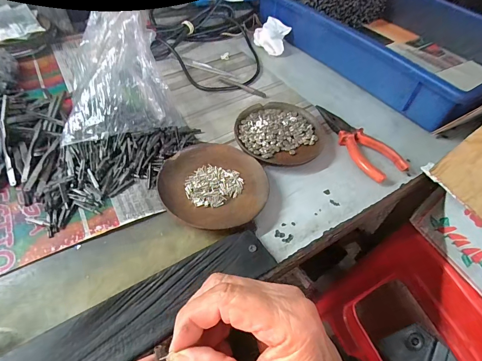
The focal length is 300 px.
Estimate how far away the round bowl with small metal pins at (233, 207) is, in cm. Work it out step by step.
Edge pixels: (157, 186), (269, 186)
Physical size across the view: about 12.3 cm
Apparent size = 269 - 157 = 112 px
Depth = focal length * physical size / apparent size = 300 * 12.3 / 112 = 32.9 cm
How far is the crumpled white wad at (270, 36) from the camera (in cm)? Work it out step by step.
Edge pixels: (254, 32), (284, 50)
Physical size across the view: about 6.2 cm
Apparent size = sqrt((284 - 254)^2 + (50 - 32)^2) = 35 px
Depth = focal length * physical size / apparent size = 300 * 6.2 / 35 = 53.1 cm
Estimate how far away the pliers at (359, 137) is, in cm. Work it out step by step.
Edge pixels: (315, 106), (409, 168)
Physical size across the view: about 14.9 cm
Apparent size = sqrt((409 - 315)^2 + (168 - 106)^2) = 113 px
Depth = focal length * physical size / apparent size = 300 * 14.9 / 113 = 39.6 cm
